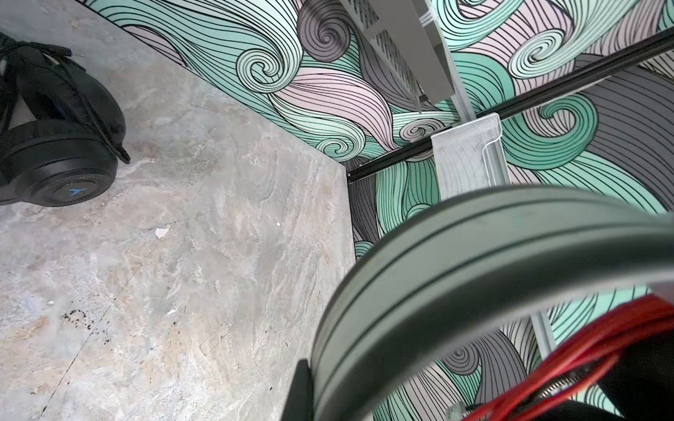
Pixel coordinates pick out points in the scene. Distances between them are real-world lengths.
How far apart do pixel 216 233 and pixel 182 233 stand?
0.061m

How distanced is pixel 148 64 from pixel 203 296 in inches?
15.10

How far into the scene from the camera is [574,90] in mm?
676

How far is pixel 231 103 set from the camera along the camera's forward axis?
0.577 meters

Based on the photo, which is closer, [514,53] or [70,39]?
[70,39]

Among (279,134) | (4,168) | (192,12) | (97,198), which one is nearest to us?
(4,168)

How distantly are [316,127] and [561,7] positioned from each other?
526 millimetres

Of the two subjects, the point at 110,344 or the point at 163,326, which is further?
the point at 163,326

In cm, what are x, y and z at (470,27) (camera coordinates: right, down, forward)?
(24.8, -32.2, 53.8)

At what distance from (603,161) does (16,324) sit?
0.998 metres

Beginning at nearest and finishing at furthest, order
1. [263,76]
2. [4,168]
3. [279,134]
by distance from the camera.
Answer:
[4,168], [263,76], [279,134]

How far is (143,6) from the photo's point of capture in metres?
0.424

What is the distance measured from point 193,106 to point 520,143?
76.9 cm

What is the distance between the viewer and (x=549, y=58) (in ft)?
2.061

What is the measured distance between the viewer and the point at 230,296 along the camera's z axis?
1.500 ft

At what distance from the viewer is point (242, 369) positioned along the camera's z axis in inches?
17.36

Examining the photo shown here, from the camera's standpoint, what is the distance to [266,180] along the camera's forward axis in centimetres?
60.5

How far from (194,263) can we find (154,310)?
84 millimetres

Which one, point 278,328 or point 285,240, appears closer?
point 278,328

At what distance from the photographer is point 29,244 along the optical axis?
0.273m

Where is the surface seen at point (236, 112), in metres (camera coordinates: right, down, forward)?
(-0.224, -0.200, 0.581)

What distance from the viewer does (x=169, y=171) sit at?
0.425 metres

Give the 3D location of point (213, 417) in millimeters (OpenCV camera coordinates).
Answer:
(-188, 295, 383)
